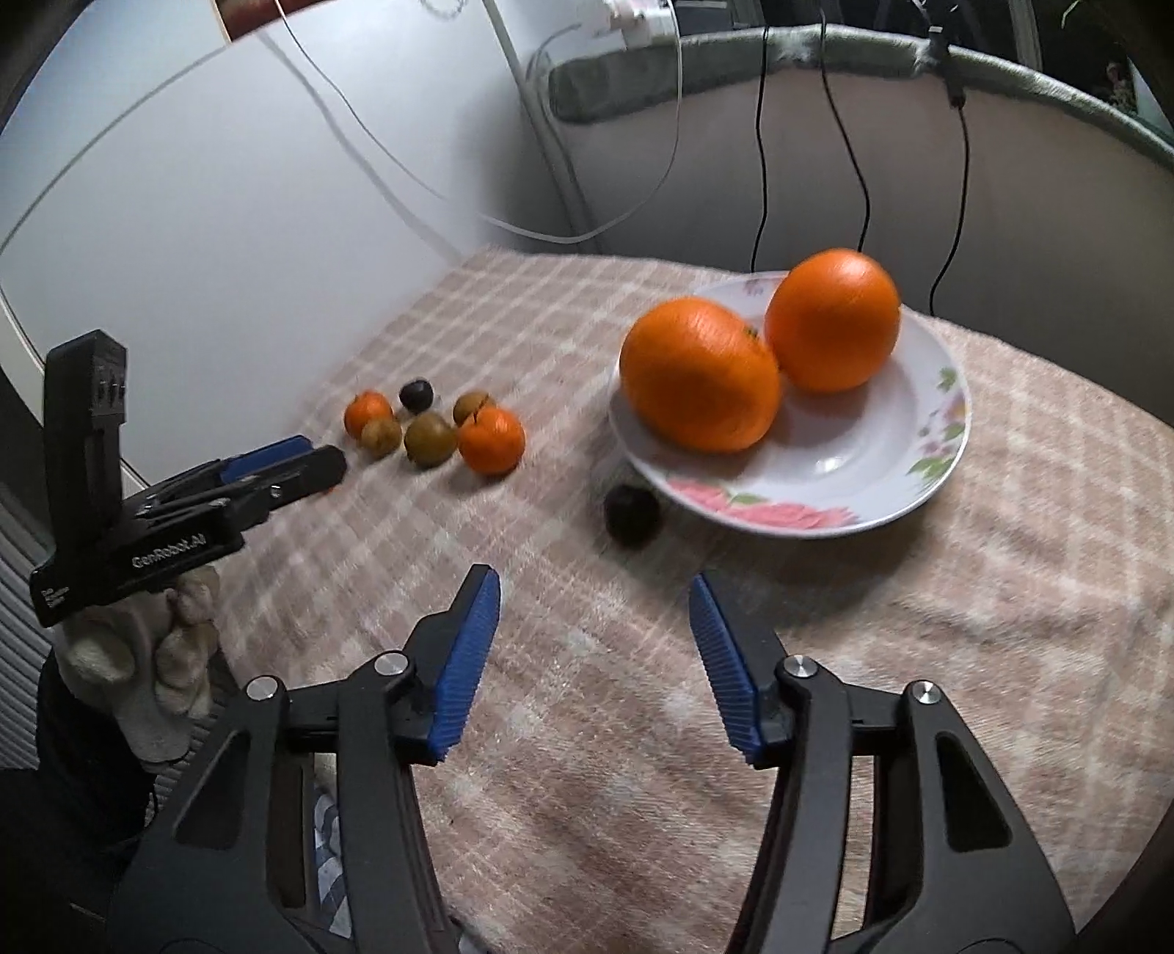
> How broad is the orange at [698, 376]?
0.071 m
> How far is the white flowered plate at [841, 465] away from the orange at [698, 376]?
0.083 m
